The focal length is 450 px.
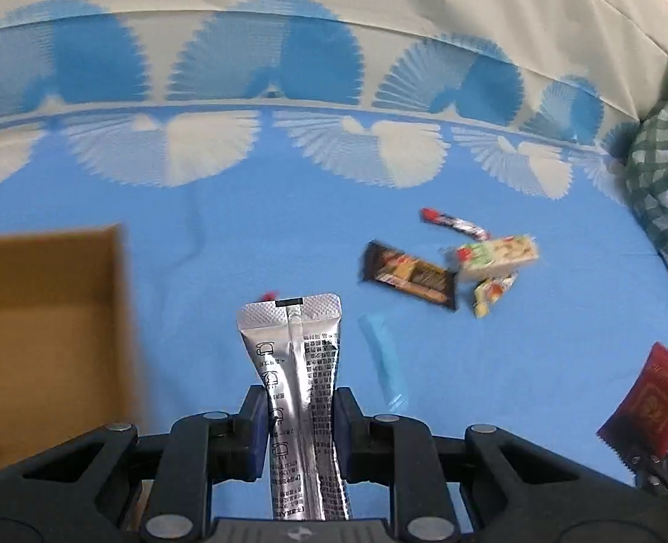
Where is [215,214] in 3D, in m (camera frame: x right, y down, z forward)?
(-0.134, -0.065, 0.493)

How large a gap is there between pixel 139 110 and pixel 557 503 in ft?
2.00

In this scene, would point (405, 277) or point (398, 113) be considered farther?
point (398, 113)

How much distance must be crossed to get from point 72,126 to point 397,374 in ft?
1.68

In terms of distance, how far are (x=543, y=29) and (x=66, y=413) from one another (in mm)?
845

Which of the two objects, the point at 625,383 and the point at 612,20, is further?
the point at 612,20

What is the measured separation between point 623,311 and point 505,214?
250 mm

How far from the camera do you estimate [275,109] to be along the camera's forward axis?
0.60 metres

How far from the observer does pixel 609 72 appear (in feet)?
2.34

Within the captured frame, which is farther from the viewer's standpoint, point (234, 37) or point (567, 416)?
point (234, 37)

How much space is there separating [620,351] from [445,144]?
1.380 feet

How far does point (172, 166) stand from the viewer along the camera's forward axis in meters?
0.52

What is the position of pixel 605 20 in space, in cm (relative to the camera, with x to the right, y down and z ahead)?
(52.4, -47.9, 63.0)

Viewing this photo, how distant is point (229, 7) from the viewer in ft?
1.56

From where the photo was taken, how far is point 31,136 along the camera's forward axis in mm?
475

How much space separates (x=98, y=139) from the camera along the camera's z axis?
0.51m

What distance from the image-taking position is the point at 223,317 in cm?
42.4

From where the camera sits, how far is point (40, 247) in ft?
0.95

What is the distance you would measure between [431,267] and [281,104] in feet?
1.01

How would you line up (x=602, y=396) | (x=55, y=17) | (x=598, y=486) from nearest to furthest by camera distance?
(x=598, y=486)
(x=55, y=17)
(x=602, y=396)

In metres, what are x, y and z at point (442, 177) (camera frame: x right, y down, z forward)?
(0.163, -0.140, 0.642)

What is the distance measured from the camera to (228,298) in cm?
43.7

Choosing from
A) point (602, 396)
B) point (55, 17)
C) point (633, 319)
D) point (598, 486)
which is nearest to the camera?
point (598, 486)
